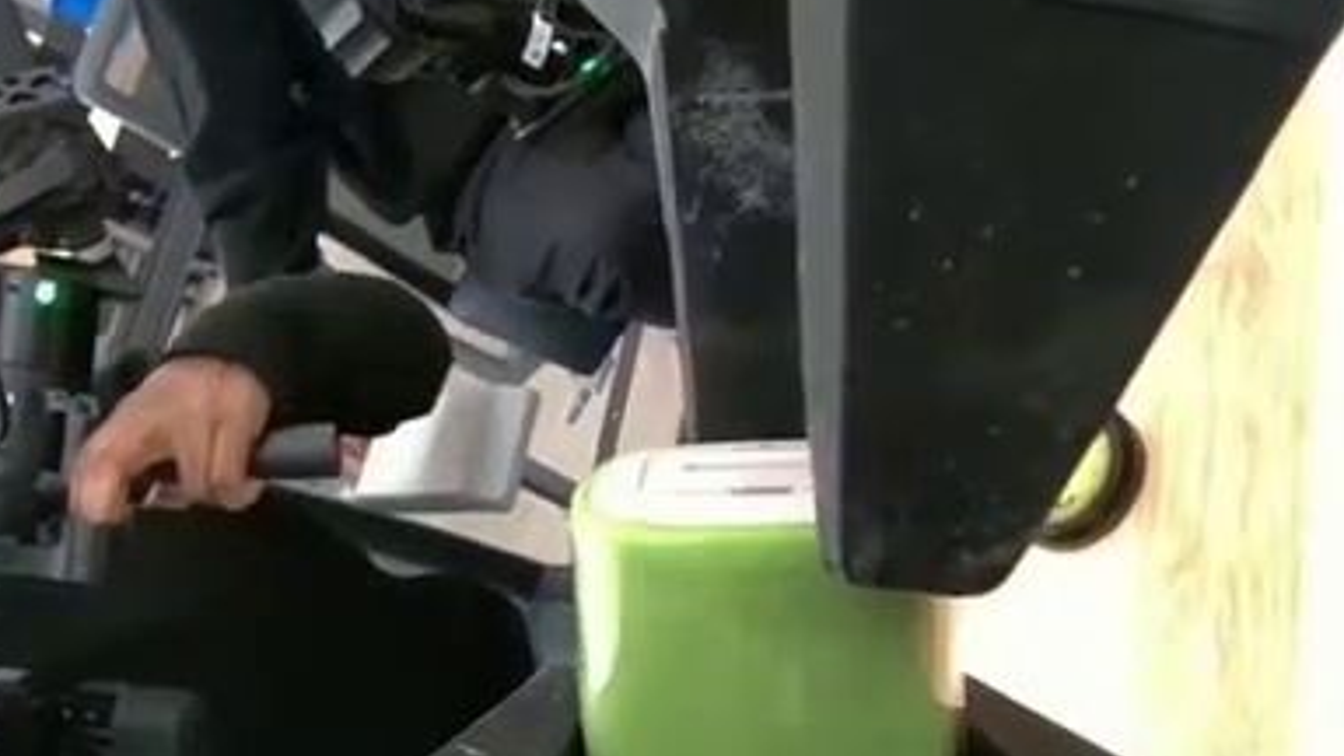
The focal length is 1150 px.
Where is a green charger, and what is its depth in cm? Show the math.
Location: (768, 677)
Opposite edges: (581, 711), (959, 691)
Apparent span = √((959 - 581)² + (711 - 691)²) = 379 px
Physical span ≈ 3.0 cm
Distance from the camera = focal length · physical span / apparent span = 1150 · 3.0 / 379 = 9.1 cm
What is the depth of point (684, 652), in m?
0.085
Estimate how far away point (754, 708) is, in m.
0.084
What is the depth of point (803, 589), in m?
0.082
